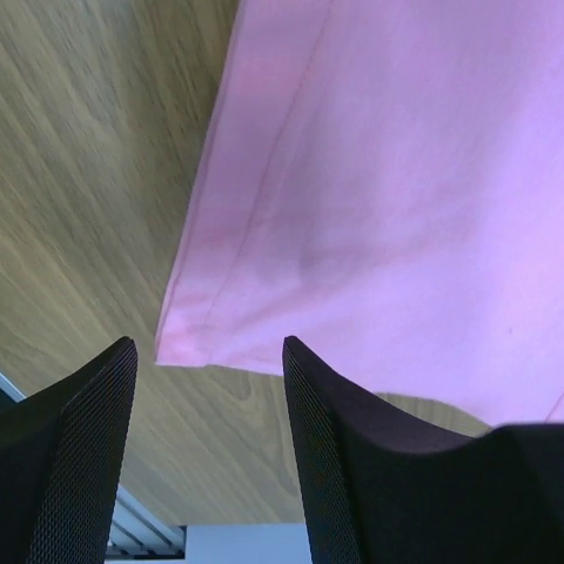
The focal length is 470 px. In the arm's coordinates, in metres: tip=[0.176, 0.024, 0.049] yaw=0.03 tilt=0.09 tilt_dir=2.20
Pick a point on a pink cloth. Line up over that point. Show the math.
Pink cloth: at (393, 212)
Spot straight below the gripper: (214, 279)
Gap right in the picture ≈ 0.056 m
Gap up in the picture ≈ 0.032 m
Picture right, in the arm's axes = (cos(yaw), sin(yaw)) = (cos(0.03), sin(0.03)) = (1.000, 0.030)
Picture up, in the arm's axes = (-sin(yaw), cos(yaw)) = (-0.030, 1.000)
Move = gap right * picture right + gap up * picture up = 0.056 * (1.000, 0.030) + 0.032 * (-0.030, 1.000) = (0.055, 0.034) m
Goal = tip + move = (0.176, 0.024) + (0.055, 0.034) = (0.231, 0.058) m
Distance to move = sqrt(0.055^2 + 0.034^2) = 0.065 m
Lined up before the move (within 0.02 m)? 0.065 >= 0.02, so no
